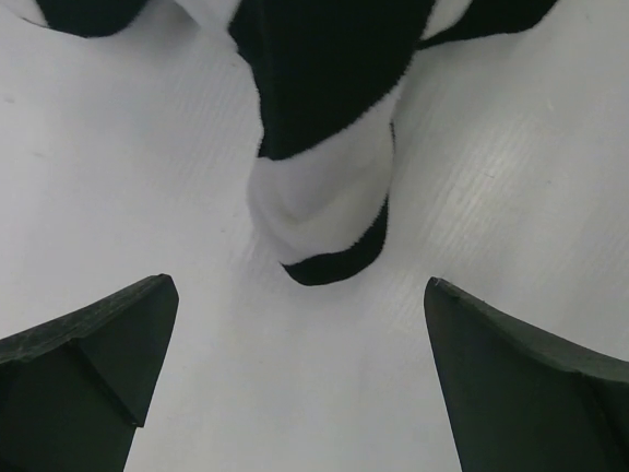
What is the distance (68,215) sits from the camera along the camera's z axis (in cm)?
25.3

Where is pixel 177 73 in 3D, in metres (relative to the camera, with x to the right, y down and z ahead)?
(-0.073, -0.086, 0.228)

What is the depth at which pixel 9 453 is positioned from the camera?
0.076 metres

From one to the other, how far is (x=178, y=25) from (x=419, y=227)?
0.163 meters

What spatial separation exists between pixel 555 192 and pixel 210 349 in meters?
0.210

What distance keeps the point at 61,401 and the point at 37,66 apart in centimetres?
21.7

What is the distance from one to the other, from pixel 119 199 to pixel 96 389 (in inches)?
6.53

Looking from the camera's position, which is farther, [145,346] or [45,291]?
[45,291]

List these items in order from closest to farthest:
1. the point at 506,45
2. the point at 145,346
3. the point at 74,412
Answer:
the point at 74,412, the point at 145,346, the point at 506,45

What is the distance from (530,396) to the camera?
87 millimetres

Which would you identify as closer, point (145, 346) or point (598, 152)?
point (145, 346)

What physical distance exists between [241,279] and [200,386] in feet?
0.251

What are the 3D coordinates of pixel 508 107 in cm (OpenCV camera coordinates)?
(9.4, -6.2, 21.0)

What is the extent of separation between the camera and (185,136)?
9.24 inches

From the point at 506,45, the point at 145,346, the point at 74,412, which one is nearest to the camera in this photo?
the point at 74,412

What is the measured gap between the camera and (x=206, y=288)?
25.4 centimetres

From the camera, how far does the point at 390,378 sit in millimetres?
251

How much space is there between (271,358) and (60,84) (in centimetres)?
19.5

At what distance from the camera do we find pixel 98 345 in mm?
101

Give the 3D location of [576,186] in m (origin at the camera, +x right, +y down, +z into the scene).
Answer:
(0.130, -0.025, 0.216)

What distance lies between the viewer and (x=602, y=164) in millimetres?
213

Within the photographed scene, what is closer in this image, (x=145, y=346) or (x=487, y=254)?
(x=145, y=346)

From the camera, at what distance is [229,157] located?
234 mm
